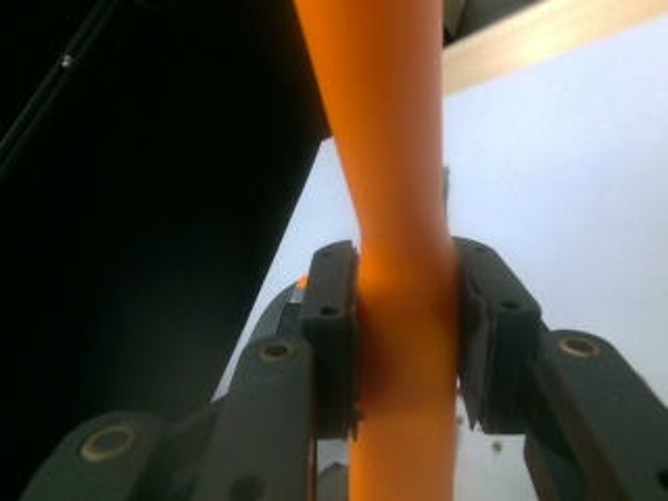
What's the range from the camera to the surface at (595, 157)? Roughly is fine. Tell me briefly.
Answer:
Close to 10 inches.
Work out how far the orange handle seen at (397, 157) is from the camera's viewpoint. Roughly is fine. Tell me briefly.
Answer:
Depth: 3 inches.
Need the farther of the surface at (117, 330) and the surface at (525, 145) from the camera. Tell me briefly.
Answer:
I'd go with the surface at (117, 330).
